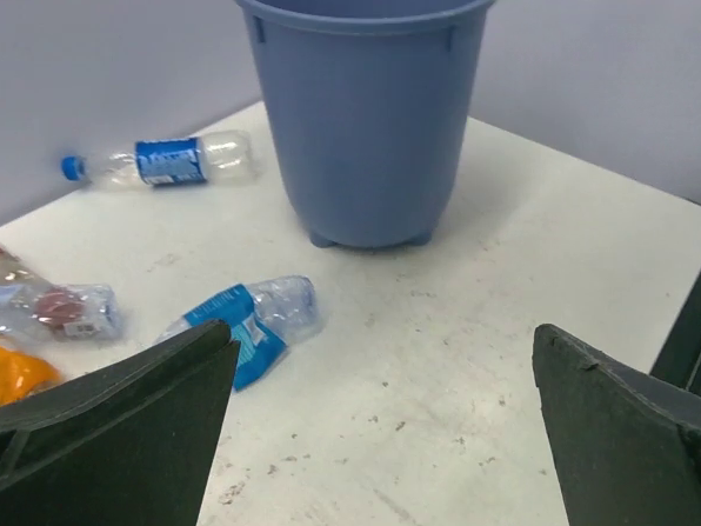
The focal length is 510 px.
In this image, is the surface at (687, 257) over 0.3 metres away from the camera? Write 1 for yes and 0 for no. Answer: 1
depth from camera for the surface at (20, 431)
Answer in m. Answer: 0.073
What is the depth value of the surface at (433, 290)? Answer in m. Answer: 0.555
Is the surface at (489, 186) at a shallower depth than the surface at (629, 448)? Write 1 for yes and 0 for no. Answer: 0
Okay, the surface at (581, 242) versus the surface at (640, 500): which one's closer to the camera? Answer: surface at (640, 500)
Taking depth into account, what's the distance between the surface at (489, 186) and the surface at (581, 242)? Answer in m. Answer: 0.149
